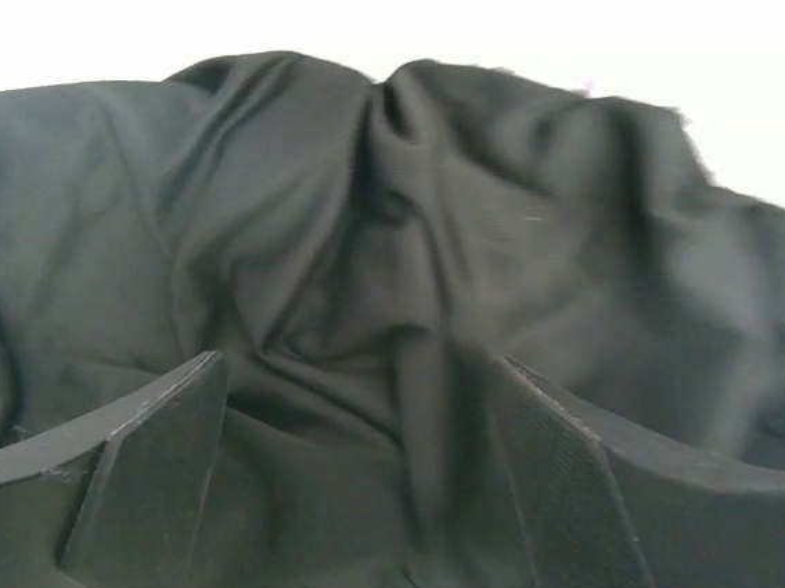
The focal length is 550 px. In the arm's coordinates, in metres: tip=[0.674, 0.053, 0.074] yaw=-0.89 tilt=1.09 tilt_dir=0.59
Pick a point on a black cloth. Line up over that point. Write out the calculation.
Black cloth: at (330, 227)
Where the gripper would land: (353, 369)
Error right in the image ≈ -0.007 m
Error up in the image ≈ 0.039 m
Image right, in the arm's axes = (cos(yaw), sin(yaw)) = (cos(-0.89), sin(-0.89)) = (0.629, -0.777)
Image up, in the arm's axes = (-sin(yaw), cos(yaw)) = (0.777, 0.629)
Move = error right · image right + error up · image up = -0.007 · (0.629, -0.777) + 0.039 · (0.777, 0.629) = (0.026, 0.030) m
Goal = tip + move = (0.674, 0.053) + (0.026, 0.030) = (0.700, 0.083) m
Distance to move = √(0.026² + 0.030²) = 0.040 m
Lined up already (within 0.02 m)? 0.040 ≥ 0.02, so no
